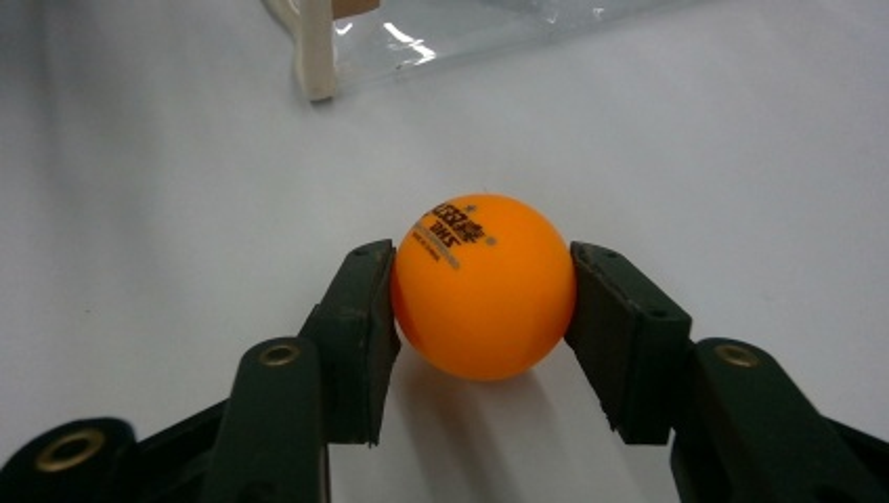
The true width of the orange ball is 3 cm.
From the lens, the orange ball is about 7 cm away.
